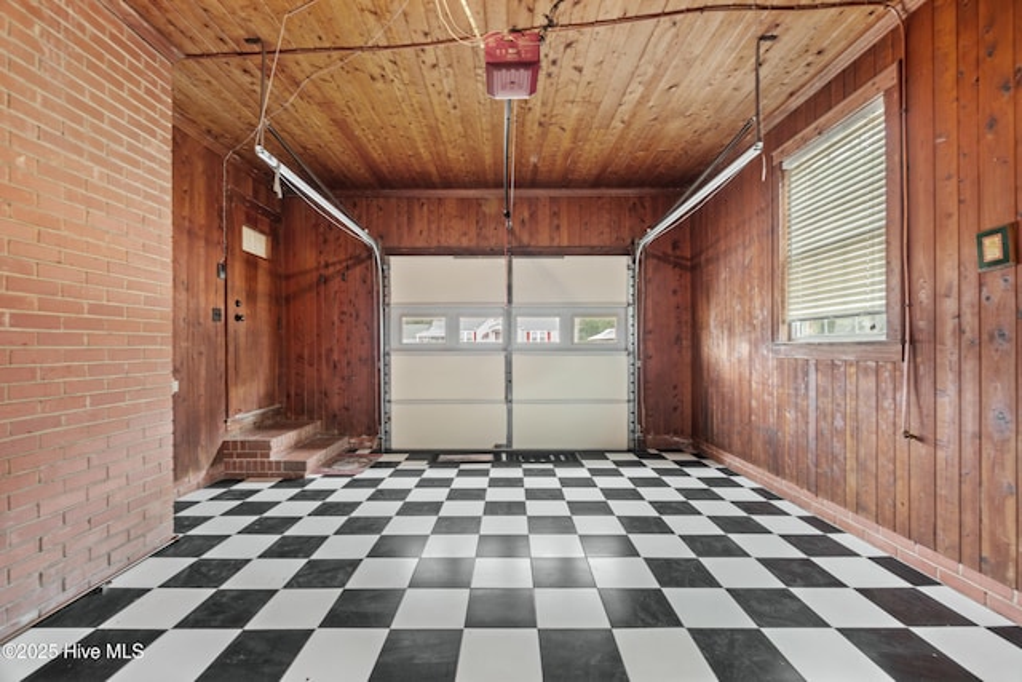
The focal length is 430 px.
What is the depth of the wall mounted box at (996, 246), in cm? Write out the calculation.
Endpoints: (1015, 222), (979, 270)
Actual span ≈ 27.2 cm
Span in the image = √((1015 - 979)² + (270 - 222)²) = 60 px
Depth = focal length · actual span / span in the image = 430 · 27.2 / 60 = 194.9 cm
